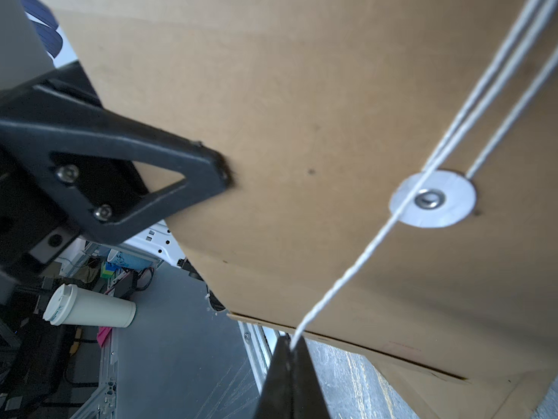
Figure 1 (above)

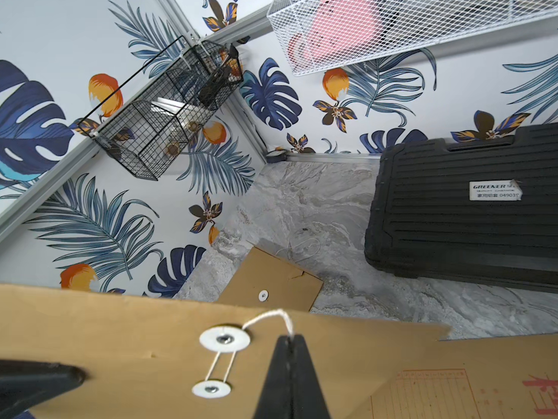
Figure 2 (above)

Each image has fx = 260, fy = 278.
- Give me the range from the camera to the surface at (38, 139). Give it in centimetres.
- 54.4 centimeters
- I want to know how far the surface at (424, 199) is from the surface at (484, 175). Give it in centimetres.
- 10.6 centimeters
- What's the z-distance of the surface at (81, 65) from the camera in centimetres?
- 57.8 centimeters
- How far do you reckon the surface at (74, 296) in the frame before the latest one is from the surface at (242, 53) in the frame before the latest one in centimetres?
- 81.6 centimeters
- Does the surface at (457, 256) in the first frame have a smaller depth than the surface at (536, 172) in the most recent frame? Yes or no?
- yes
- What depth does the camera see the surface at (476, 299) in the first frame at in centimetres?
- 12.3 centimeters
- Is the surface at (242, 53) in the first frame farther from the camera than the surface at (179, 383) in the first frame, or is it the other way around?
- the surface at (179, 383) in the first frame
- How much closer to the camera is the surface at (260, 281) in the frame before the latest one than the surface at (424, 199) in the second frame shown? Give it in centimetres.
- 28.3 centimeters
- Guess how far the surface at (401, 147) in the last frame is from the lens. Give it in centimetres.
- 56.0 centimeters
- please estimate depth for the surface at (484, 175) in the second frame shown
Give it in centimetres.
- 43.1 centimeters
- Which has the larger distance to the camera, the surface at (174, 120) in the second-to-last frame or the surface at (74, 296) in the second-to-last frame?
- the surface at (74, 296) in the second-to-last frame
